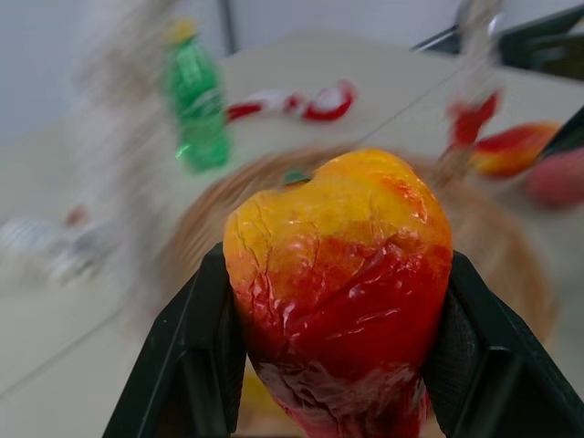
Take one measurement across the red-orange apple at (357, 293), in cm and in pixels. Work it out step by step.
Real size ≈ 4.0 cm
Edge pixels: (234, 293), (444, 293)
Apparent size = 444 − 234 = 210 px
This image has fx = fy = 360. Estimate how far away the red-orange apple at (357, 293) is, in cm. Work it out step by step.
Distance = focal length × real size / apparent size = 360 × 4.0 / 210 = 6.9 cm
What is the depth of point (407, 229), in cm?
6.6
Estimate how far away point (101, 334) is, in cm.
27.4
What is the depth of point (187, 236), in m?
0.21
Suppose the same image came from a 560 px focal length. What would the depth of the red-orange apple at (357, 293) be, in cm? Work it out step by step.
Distance = focal length × real size / apparent size = 560 × 4.0 / 210 = 10.7 cm
